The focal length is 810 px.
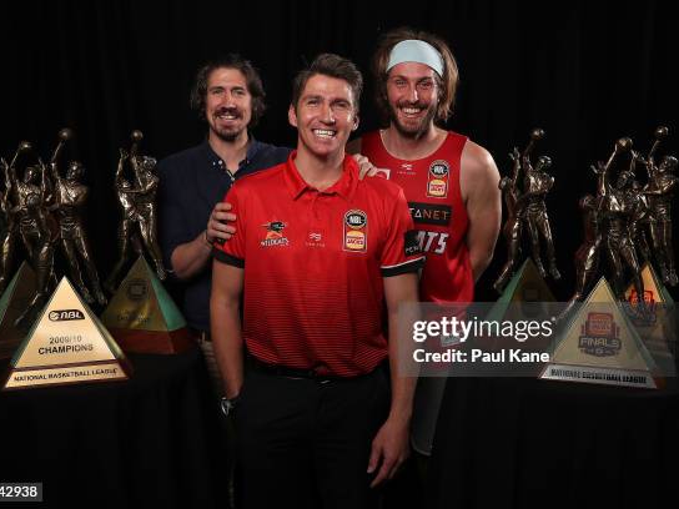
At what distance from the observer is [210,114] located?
7.83ft

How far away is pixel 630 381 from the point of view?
1911 millimetres

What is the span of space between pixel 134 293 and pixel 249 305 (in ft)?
1.60

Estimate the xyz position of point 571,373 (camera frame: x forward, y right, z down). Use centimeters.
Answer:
(194, 55, 28)

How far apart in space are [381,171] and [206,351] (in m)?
0.73

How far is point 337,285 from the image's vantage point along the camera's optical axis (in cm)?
182

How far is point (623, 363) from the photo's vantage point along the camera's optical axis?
1.92 metres

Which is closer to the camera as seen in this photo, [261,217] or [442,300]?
[261,217]

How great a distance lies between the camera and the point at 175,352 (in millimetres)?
2174

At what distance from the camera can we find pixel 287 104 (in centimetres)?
292

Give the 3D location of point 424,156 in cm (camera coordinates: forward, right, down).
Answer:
(235, 25, -28)

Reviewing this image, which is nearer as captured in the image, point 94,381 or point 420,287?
point 94,381

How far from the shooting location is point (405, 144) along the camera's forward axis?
7.76ft

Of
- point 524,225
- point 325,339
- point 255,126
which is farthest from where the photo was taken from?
point 255,126

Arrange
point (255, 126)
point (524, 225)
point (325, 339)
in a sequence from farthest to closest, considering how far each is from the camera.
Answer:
point (255, 126)
point (524, 225)
point (325, 339)

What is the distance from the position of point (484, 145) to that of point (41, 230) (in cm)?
158

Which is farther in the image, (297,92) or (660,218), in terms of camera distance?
(660,218)

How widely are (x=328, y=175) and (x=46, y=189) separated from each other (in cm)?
78

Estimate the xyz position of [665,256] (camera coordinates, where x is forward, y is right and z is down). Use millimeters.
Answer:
(2302, 919, 5)

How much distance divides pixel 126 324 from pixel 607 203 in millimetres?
1303

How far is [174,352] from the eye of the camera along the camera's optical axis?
2.17 metres

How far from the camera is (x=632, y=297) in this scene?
218cm

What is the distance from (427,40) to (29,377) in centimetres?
143
